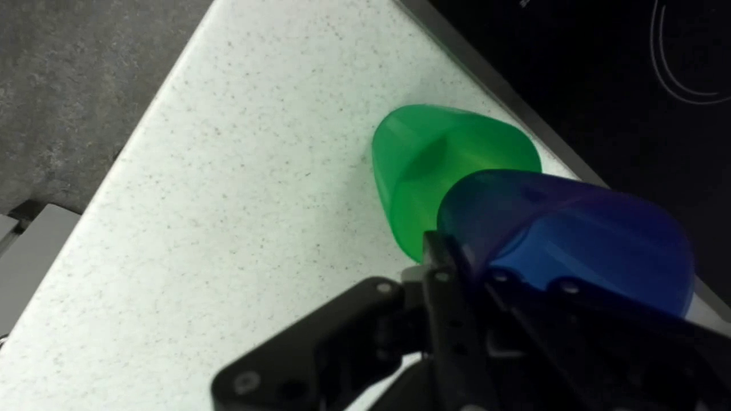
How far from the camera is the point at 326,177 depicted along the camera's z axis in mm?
260

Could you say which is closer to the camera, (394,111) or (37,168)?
(394,111)

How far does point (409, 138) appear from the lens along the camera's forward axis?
0.199m

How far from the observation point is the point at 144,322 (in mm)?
275

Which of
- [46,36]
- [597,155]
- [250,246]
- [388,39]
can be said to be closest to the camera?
[388,39]

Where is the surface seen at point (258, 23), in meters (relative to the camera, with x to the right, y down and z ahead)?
(-0.055, -0.093, 0.212)

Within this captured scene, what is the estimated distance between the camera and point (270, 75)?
22.4 cm

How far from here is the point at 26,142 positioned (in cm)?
102.8

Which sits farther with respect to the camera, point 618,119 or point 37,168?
point 37,168

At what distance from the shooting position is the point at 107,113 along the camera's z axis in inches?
41.05

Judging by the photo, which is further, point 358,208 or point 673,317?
point 358,208

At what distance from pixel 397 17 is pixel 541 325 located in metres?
0.185

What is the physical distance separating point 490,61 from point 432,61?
0.035 meters

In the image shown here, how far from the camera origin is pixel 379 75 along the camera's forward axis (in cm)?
23.9

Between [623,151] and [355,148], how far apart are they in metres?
0.195

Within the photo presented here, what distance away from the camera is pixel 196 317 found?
283 millimetres

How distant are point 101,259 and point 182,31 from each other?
91.5 cm

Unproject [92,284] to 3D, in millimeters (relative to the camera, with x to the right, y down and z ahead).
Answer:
(-166, 47, 254)

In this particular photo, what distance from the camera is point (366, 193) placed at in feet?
0.890

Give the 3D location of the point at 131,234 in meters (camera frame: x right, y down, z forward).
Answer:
(-0.138, 0.016, 0.246)

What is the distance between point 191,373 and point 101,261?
0.109m

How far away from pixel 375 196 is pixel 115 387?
8.90 inches

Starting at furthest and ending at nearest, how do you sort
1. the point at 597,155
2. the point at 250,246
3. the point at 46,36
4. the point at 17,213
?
1. the point at 17,213
2. the point at 46,36
3. the point at 597,155
4. the point at 250,246
